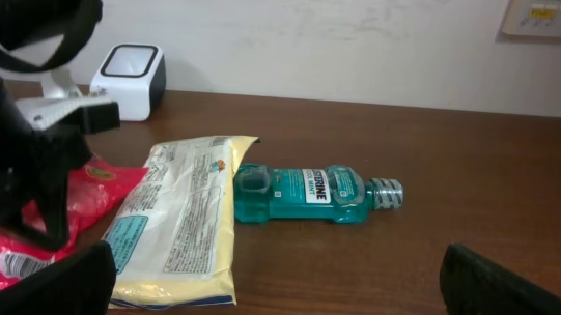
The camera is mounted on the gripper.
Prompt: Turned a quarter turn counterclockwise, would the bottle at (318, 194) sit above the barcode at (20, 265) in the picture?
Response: yes

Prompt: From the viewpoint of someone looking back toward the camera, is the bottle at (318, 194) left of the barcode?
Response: yes

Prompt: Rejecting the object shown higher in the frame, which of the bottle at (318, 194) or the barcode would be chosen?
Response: the barcode

